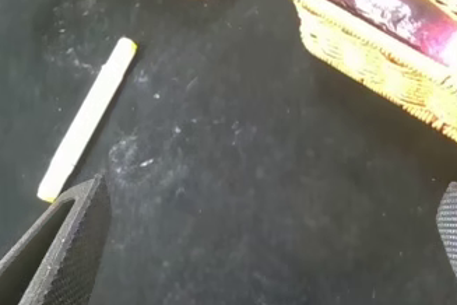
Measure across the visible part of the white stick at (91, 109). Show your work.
Actual size ≈ 15.5 cm
Edge pixels: (43, 199), (129, 41)
Apparent size = sqrt((129 - 43)^2 + (199 - 41)^2) = 180 px
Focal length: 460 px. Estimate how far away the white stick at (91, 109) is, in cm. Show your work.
Depth = focal length * actual size / apparent size = 460 * 15.5 / 180 = 39.6 cm
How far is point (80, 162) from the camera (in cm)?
38.9
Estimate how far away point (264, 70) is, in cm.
34.4
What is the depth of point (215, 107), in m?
0.35
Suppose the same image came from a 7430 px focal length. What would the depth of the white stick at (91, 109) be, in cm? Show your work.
Depth = focal length * actual size / apparent size = 7430 * 15.5 / 180 = 639.8 cm
